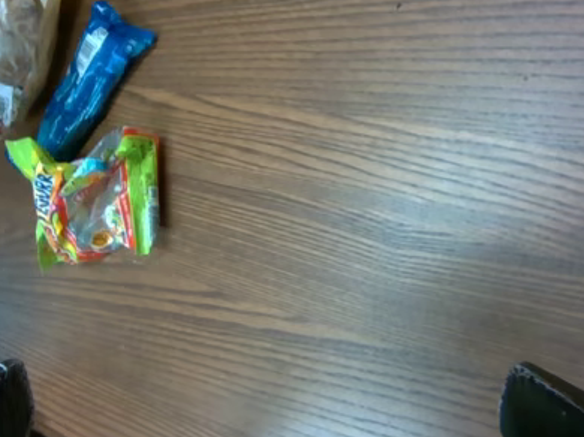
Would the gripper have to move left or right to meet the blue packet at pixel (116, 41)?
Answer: Left
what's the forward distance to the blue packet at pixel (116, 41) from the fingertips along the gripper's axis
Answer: 0.377 meters
